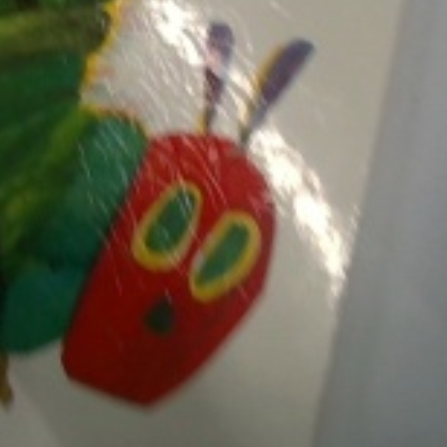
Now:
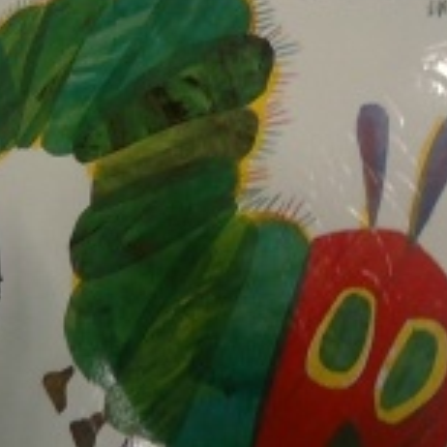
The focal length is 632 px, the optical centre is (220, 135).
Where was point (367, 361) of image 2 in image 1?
[188, 247]
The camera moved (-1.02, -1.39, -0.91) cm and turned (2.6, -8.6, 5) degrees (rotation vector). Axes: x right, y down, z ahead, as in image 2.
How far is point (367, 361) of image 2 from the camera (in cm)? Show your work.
Same point in image 1: (188, 247)
Lens distortion: small
With the camera's turn undone = (188, 247) rotated by (-2.6, 8.6, -5) degrees = (294, 276)
Shift in y = 276 - 361 = -85 px
Pixels from centre = 276 - 135 = 141 px
Depth = (focal length · move down - pixels from centre · move ahead) / shift = (632 · (-1.39) - 141 · (-0.91)) / (-85) = (-878.48 - (-128.31)) / (-85) = -750.17 / (-85) = 8.8 cm
